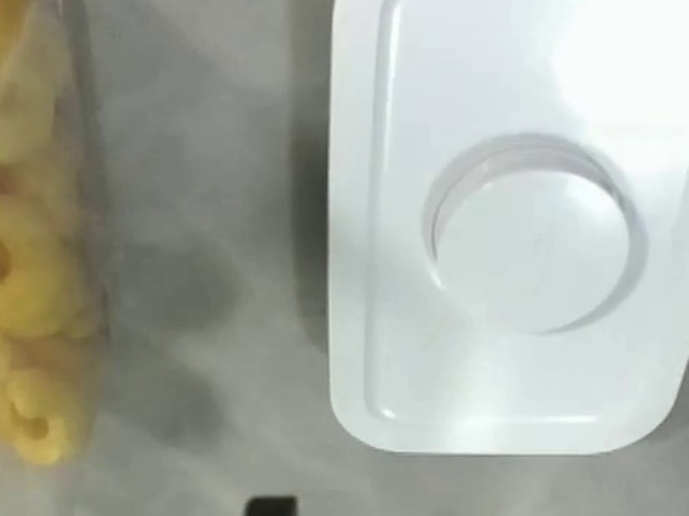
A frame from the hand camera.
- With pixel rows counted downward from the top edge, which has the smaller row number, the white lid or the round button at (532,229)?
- The white lid
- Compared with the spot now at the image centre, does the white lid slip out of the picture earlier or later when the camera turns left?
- Earlier
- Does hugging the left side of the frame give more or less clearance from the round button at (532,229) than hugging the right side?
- More
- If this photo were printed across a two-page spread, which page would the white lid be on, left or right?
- Right
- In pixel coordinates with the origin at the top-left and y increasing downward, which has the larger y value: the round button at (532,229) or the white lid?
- The round button
